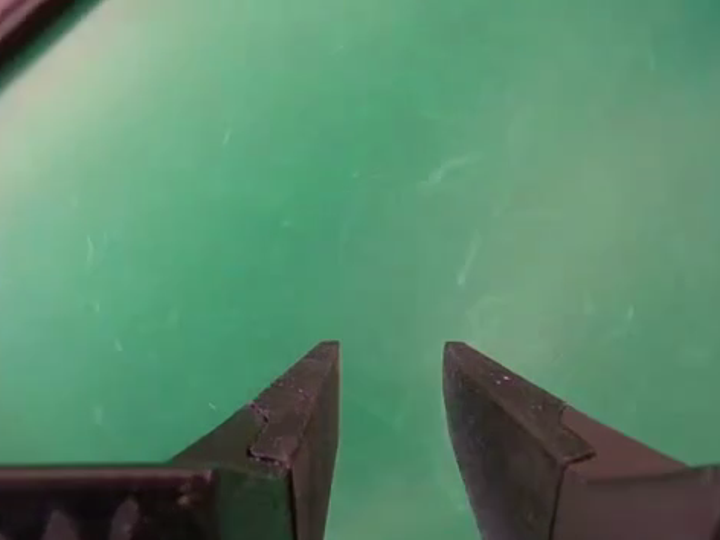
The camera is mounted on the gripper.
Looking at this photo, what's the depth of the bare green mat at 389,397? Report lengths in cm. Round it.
28

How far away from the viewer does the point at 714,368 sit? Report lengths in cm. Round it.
28

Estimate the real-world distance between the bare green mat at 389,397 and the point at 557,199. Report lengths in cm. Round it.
16

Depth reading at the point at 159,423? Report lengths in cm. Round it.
28

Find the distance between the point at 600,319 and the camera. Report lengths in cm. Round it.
29

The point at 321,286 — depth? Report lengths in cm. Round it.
29

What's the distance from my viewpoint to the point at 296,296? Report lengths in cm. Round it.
29

